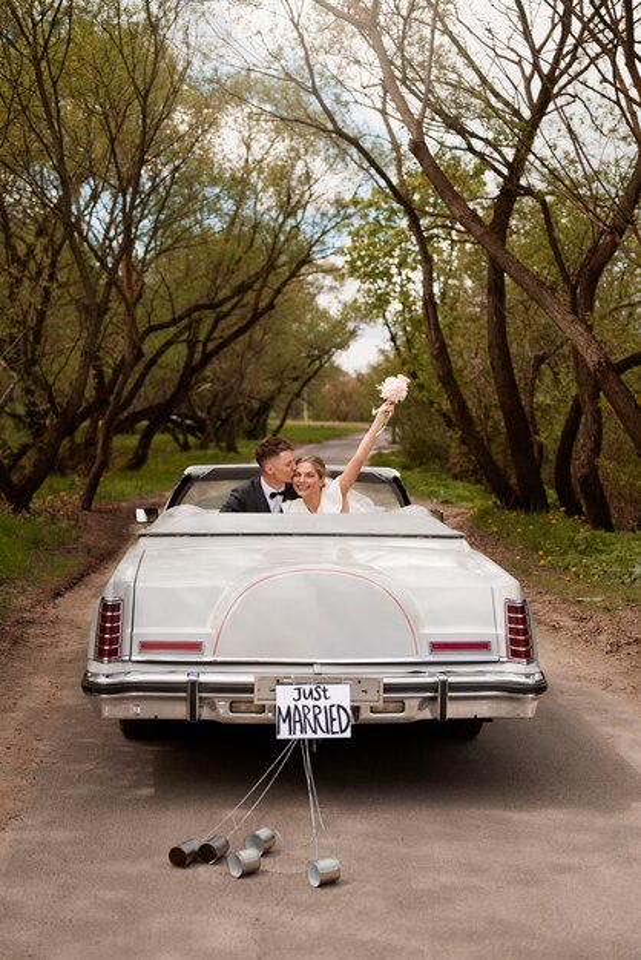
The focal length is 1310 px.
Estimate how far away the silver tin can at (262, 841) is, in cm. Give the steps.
Opposite edges: (244, 841), (276, 841)
Physical size ≈ 11.3 cm
Size in the image = 276 − 244 = 32 px
Distance = focal length × physical size / size in the image = 1310 × 11.3 / 32 = 462.6 cm
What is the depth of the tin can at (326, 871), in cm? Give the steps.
Opposite edges: (306, 872), (341, 872)
Physical size ≈ 11.6 cm
Size in the image = 341 − 306 = 35 px
Distance = focal length × physical size / size in the image = 1310 × 11.6 / 35 = 434.2 cm
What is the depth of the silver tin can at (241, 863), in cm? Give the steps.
Opposite edges: (227, 863), (261, 863)
Physical size ≈ 11.9 cm
Size in the image = 261 − 227 = 34 px
Distance = focal length × physical size / size in the image = 1310 × 11.9 / 34 = 458.5 cm
